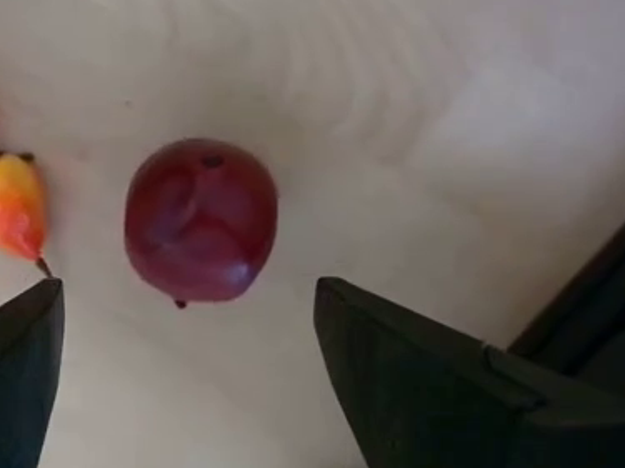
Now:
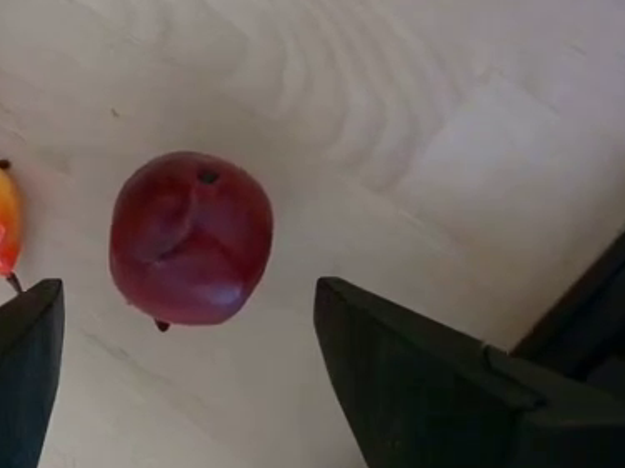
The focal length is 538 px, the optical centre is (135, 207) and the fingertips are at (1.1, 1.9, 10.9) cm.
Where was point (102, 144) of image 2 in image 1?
[118, 133]
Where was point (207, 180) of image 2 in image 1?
[212, 165]
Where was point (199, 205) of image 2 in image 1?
[204, 189]
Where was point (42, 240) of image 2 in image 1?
[66, 225]
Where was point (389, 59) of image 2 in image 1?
[393, 38]
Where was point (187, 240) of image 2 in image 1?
[194, 222]
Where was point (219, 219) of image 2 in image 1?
[223, 201]
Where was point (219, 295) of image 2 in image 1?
[228, 273]
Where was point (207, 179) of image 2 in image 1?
[212, 163]
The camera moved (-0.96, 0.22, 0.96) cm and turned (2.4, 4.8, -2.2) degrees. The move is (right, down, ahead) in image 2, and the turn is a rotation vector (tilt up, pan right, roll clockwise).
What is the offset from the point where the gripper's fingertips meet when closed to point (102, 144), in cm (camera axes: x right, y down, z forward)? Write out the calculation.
Same point in image 1: (118, 133)
Lens distortion: small
Corrected for the turn = (118, 133) rotated by (-2.4, -4.8, 2.2) degrees = (75, 154)
Disparity in x = 75 - 102 = -27 px
Pixels from centre = 75 - 135 = -60 px
Depth = (focal length · move right - pixels from centre · move ahead) / disparity = (538 · (-0.96) - (-60) · 0.96) / (-27) = (-516.48 - (-57.6)) / (-27) = -458.88 / (-27) = 17.0 cm
Right of the camera = (x - centre x) · depth / focal length = (102 - 135) · 17.0 / 538 = -1.0 cm
Down from the camera = (y - centre y) · depth / focal length = (144 - 207) · 17.0 / 538 = -2.0 cm
Offset = (right, down, depth) - fingertips = (-1.0, -2.0, 17.0) - (1.1, 1.9, 10.9) = (-2.1, -3.9, 6.1) cm
Between the fingers? no
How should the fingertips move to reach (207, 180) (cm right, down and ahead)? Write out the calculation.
Same point in image 1: (212, 165)
Lens distortion: small
Corrected for the turn = (212, 165) rotated by (-2.4, -4.8, 2.2) degrees = (167, 190)
Disparity in x = 167 - 207 = -40 px
Pixels from centre = 167 - 135 = 32 px
Depth = (focal length · move right - pixels from centre · move ahead) / disparity = (538 · (-0.96) - 32 · 0.96) / (-40) = (-516.48 - 30.72) / (-40) = -547.2 / (-40) = 13.7 cm
Right of the camera = (x - centre x) · depth / focal length = (207 - 135) · 13.7 / 538 = 1.8 cm
Down from the camera = (y - centre y) · depth / focal length = (180 - 207) · 13.7 / 538 = -0.7 cm
Offset = (right, down, depth) - fingertips = (1.8, -0.7, 13.7) - (1.1, 1.9, 10.9) = (0.7, -2.6, 2.8) cm
Between the fingers? no
